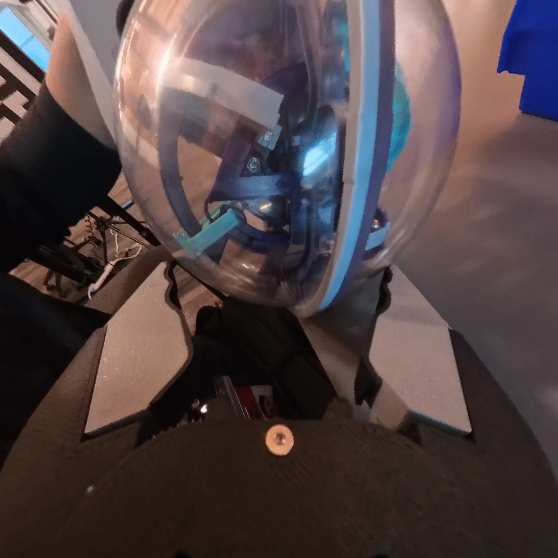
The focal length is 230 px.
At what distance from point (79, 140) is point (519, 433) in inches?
15.57

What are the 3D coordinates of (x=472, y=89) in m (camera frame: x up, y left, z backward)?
(0.176, -0.180, -0.218)

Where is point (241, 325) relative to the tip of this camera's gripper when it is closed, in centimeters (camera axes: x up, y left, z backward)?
(-9.2, 6.4, -24.5)

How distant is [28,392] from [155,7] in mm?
236

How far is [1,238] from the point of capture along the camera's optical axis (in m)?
0.272

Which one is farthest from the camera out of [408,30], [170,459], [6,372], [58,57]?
[58,57]

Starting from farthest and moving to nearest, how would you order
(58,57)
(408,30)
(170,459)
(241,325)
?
1. (241,325)
2. (58,57)
3. (408,30)
4. (170,459)

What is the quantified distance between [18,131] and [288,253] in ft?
1.257

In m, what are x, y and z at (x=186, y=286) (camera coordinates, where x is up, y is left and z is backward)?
(-0.047, 0.589, -1.494)

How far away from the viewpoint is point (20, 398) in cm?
16.2

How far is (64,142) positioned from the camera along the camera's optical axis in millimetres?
261

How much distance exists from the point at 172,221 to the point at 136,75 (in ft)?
0.162

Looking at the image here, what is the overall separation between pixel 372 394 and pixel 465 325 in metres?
0.091

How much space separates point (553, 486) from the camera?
0.047m

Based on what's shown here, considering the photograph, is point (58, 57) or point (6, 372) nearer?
point (6, 372)

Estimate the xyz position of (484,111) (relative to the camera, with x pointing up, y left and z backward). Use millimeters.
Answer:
(142, -174, -198)

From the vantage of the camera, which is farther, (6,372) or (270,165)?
(6,372)

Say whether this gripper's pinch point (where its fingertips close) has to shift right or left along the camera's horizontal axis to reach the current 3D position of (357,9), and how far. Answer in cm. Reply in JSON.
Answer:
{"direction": "right", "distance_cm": 1.8}

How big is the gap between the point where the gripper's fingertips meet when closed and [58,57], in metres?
0.282

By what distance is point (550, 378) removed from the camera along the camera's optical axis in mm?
102

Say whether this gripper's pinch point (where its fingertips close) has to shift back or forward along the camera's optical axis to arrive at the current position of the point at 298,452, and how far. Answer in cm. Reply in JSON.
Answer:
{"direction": "back", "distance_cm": 10.5}

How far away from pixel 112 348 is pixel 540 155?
265mm

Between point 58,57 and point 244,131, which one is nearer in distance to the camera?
point 244,131

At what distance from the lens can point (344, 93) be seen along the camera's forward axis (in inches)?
2.61

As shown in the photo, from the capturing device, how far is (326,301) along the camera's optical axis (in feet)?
0.303

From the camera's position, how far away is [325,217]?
77 millimetres

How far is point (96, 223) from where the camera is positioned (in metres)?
1.860
